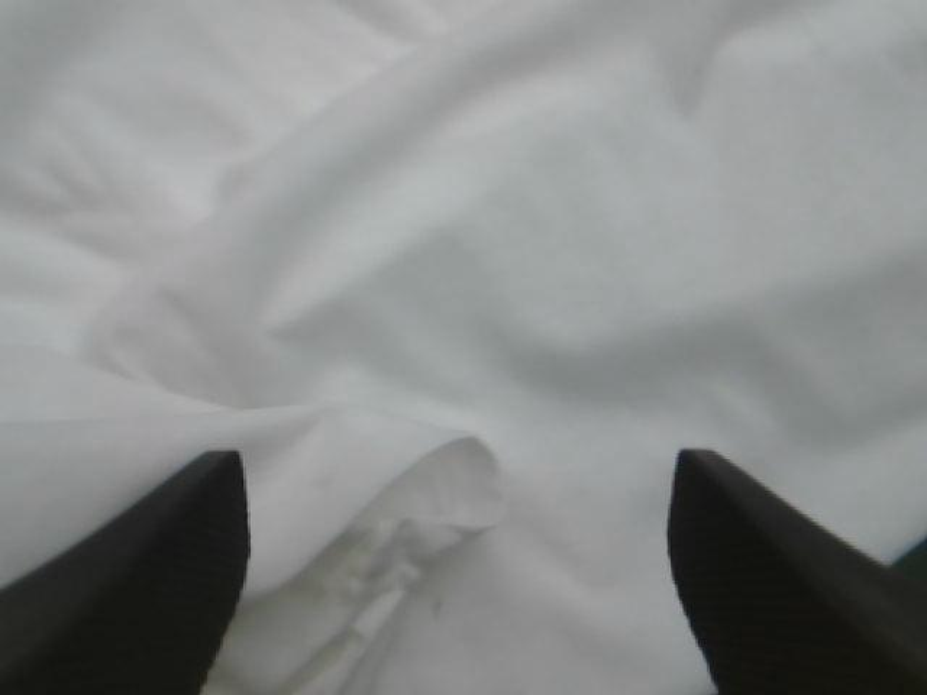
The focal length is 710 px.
Prompt: The gripper should point straight at the cloth at (349, 242). How far must it move in each in-plane direction (mm)?
Response: Just 32 mm left and 16 mm up.

Prompt: Would moving the gripper 46 mm in its pointing direction leave it still before the cloth at (349, 242)?
Response: yes

